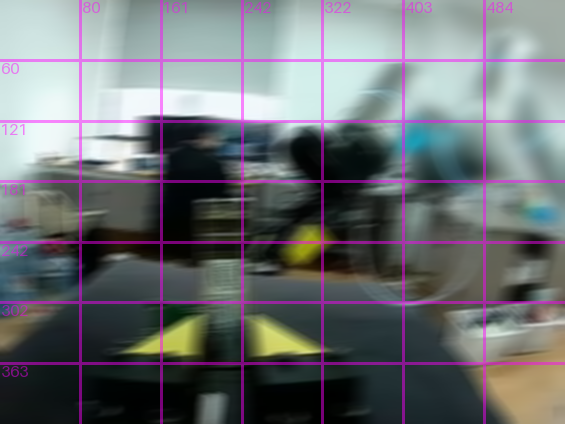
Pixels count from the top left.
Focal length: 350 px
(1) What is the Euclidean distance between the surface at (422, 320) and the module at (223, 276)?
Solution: 25.1 inches
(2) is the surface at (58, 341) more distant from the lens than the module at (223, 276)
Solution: Yes
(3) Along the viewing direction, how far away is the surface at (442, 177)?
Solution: 18.1 inches
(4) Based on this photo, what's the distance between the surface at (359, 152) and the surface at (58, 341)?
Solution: 19.4 inches
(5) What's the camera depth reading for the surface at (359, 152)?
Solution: 17.0 inches
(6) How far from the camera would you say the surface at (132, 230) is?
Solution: 125.7 inches
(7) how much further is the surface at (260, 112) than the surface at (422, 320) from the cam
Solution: 94.0 inches
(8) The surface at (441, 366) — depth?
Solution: 19.1 inches
